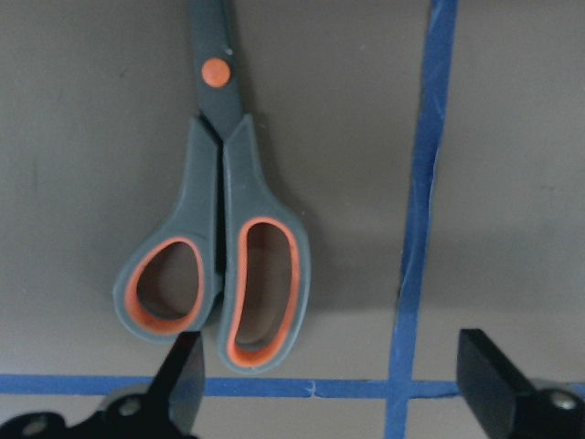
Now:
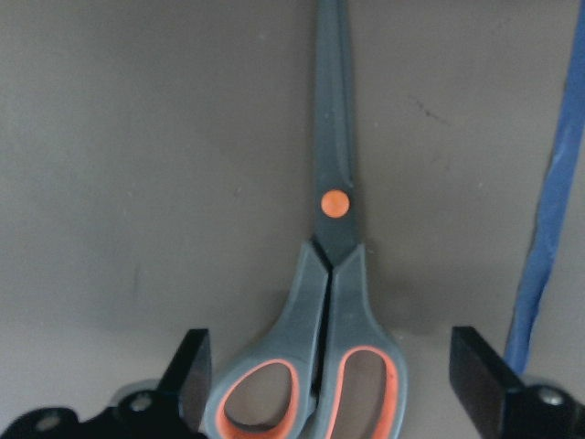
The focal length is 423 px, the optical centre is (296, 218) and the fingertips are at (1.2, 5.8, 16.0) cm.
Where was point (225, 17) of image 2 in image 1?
out of view
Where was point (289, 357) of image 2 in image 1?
[188, 233]
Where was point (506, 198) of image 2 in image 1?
[391, 59]
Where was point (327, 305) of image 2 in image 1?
[221, 180]
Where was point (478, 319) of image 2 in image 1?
[377, 189]
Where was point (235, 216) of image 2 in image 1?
[123, 98]
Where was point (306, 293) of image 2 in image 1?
[199, 169]
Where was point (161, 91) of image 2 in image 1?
out of view
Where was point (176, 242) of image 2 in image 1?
[70, 131]
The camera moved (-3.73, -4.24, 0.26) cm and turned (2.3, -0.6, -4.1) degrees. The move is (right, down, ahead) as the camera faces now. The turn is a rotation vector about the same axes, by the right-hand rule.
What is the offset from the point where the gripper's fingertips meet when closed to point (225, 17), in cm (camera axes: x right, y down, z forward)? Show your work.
Same point in image 1: out of view, so can't triangulate
Depth by eye ≈ 14.7 cm
Right of the camera = (x - centre x) * depth / focal length = (225 - 296) * 14.7 / 423 = -2.5 cm
Down from the camera = (y - centre y) * depth / focal length = (17 - 218) * 14.7 / 423 = -7.0 cm
From the fingertips = (right, down, depth) - fingertips = (-2.5, -7.0, 14.7) - (1.2, 5.8, 16.0) = (-3.7, -12.8, -1.3) cm
Between the fingers? no
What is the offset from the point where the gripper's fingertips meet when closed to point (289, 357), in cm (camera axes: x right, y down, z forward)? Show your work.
Same point in image 1: (188, 233)
Lens distortion: small
Corrected for the turn = (188, 233) rotated by (-2.3, 0.6, 4.1) degrees = (191, 242)
Shift in y = 242 - 357 = -115 px
Pixels from centre = 242 - 218 = 24 px
Depth = (focal length * move down - pixels from centre * move ahead) / shift = (423 * (-4.24) - 24 * 0.26) / (-115) = (-1793.52 - 6.24) / (-115) = -1799.76 / (-115) = 15.7 cm
Right of the camera = (x - centre x) * depth / focal length = (289 - 296) * 15.7 / 423 = -0.3 cm
Down from the camera = (y - centre y) * depth / focal length = (357 - 218) * 15.7 / 423 = 5.2 cm
From the fingertips = (right, down, depth) - fingertips = (-0.3, 5.2, 15.7) - (1.2, 5.8, 16.0) = (-1.5, -0.6, -0.3) cm
Between the fingers? yes
